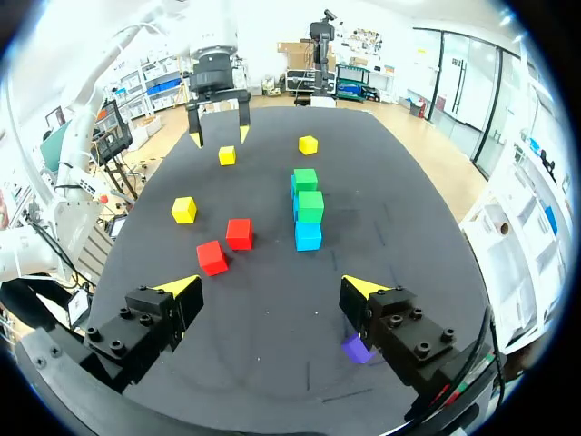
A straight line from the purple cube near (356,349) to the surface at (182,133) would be 297.2 centimeters long.
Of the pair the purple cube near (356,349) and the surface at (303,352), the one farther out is the surface at (303,352).
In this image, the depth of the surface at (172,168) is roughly 40.6 centimeters.
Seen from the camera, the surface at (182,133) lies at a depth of 238.8 centimeters.
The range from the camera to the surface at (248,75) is 327.4 centimeters.
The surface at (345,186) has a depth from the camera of 34.0 centimeters.
